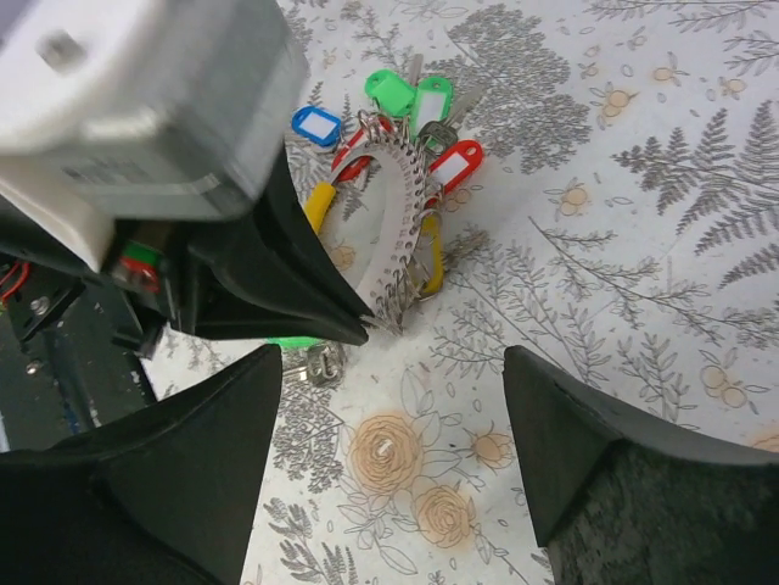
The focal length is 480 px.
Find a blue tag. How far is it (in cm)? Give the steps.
Location: (314, 124)
Opposite edges: (310, 139), (324, 111)
Apparent size = √((324 - 310)² + (139 - 111)²) = 31 px
Actual size ≈ 2.2 cm
Distance from the camera = focal length × actual size / apparent size = 480 × 2.2 / 31 = 34.1 cm
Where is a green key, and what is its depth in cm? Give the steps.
Location: (385, 88)
Opposite edges: (380, 106), (401, 79)
Apparent size = √((401 - 380)² + (106 - 79)²) = 34 px
Actual size ≈ 2.1 cm
Distance from the camera = focal length × actual size / apparent size = 480 × 2.1 / 34 = 29.6 cm
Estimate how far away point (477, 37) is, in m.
0.300
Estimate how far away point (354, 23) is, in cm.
34.8
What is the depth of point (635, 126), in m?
0.243
